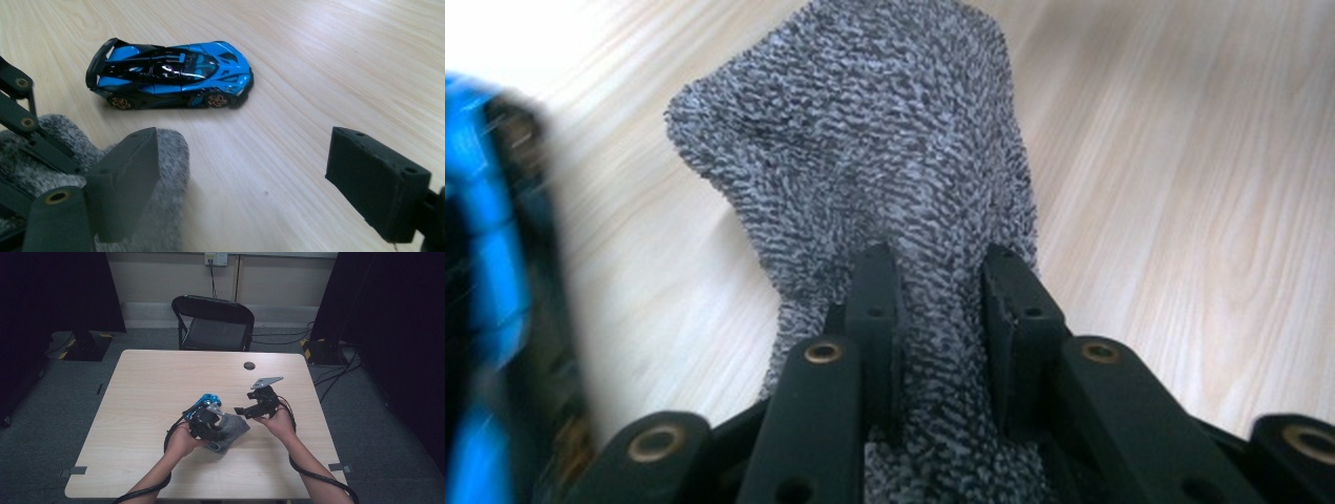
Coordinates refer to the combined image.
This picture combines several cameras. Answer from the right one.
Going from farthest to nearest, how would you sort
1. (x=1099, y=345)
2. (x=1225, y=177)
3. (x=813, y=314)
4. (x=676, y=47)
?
(x=1225, y=177), (x=676, y=47), (x=813, y=314), (x=1099, y=345)

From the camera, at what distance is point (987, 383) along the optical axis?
81 millimetres

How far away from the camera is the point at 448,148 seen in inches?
4.70

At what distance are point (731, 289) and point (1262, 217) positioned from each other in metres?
0.213

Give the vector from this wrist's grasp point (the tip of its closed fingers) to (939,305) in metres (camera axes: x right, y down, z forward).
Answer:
(-0.001, 0.002, -0.029)

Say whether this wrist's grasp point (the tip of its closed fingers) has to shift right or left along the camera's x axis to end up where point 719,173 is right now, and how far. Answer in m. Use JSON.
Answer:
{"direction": "left", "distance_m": 0.046}

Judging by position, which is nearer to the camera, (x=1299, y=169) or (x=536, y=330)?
(x=536, y=330)

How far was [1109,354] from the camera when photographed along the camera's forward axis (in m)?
0.069

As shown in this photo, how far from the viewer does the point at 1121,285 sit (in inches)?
6.58

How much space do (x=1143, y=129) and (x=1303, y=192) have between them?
3.09 inches

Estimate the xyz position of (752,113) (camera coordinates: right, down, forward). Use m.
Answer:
(-0.029, -0.029, 0.097)

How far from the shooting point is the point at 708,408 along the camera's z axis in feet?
0.427

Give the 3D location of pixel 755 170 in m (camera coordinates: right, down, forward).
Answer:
(-0.029, -0.017, 0.096)

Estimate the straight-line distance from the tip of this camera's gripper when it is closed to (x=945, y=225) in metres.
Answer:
0.029

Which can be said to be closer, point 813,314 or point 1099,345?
point 1099,345

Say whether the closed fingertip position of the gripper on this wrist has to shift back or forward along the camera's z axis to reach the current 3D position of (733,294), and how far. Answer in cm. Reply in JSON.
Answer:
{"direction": "forward", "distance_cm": 2.9}

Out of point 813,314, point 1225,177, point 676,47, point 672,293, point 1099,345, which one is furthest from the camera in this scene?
point 1225,177

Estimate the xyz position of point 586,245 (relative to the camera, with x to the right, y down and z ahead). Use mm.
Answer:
(-94, -3, 140)

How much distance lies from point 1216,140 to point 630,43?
24.5 cm

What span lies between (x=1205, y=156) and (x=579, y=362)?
0.246m

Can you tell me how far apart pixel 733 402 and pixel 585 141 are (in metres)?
0.101

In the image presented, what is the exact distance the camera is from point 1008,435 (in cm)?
7.7

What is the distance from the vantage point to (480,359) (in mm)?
101

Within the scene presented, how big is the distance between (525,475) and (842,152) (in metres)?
0.095

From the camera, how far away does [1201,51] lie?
22.0 cm

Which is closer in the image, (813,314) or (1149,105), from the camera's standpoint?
(813,314)

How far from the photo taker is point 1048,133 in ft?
0.609
